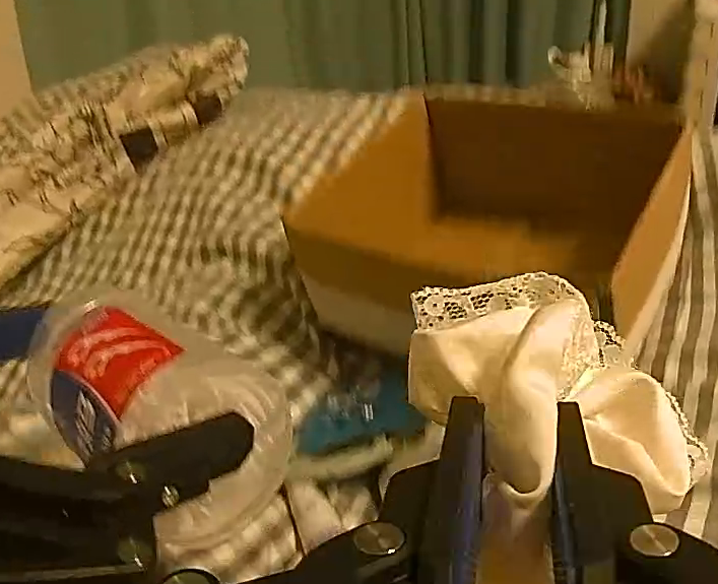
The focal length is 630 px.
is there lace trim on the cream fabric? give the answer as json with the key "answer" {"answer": "yes"}
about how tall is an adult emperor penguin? a bit over 1 metre
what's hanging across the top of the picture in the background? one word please curtain
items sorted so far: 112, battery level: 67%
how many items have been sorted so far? 112 items have been sorted so far.
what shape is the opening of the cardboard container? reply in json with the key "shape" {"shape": "rectangular"}
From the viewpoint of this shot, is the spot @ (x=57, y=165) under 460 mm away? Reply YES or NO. NO.
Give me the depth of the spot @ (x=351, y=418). 381 mm.
